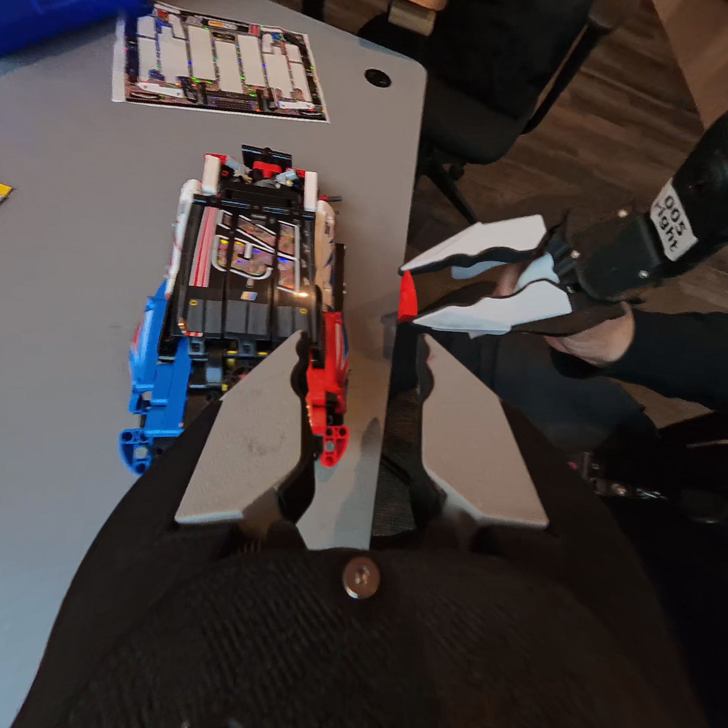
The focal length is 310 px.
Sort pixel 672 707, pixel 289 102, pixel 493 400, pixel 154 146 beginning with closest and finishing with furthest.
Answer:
1. pixel 672 707
2. pixel 493 400
3. pixel 154 146
4. pixel 289 102

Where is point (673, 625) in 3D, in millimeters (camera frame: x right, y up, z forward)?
(192, -162, 190)

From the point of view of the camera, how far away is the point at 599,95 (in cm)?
209.9

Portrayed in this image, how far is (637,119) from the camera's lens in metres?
2.12

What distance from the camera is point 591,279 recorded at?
19.7cm

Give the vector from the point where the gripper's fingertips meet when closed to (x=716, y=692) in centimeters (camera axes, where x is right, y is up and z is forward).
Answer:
(19.1, -19.3, 1.3)

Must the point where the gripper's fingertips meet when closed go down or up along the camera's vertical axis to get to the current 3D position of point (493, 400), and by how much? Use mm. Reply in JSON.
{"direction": "down", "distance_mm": 26}

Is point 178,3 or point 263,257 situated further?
point 178,3

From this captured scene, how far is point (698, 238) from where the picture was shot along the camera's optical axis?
0.528 ft

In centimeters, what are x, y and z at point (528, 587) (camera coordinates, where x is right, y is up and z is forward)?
(2.6, -3.6, 4.9)

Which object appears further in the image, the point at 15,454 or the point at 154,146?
the point at 154,146

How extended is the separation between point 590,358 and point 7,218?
0.47 m

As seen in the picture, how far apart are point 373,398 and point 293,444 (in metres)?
0.16

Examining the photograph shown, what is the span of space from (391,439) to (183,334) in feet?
2.62

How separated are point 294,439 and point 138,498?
0.113 feet

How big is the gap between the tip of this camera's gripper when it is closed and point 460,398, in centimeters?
7.1

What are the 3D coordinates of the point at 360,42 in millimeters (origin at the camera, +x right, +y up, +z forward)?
(-5, 429, 407)

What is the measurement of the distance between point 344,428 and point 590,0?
1.28m

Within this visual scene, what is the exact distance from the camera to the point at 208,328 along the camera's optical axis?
16.5 centimetres

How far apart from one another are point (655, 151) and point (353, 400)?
2.98 metres

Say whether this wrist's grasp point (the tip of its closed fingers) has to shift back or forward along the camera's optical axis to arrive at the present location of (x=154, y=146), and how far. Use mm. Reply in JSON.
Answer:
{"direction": "forward", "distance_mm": 121}

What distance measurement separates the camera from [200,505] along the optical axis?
0.06 meters

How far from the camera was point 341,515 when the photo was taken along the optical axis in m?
0.20

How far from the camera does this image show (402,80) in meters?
0.40

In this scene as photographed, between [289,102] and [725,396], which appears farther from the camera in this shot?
[289,102]

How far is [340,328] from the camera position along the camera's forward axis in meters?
0.20

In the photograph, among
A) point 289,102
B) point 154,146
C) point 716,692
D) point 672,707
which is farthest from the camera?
point 289,102
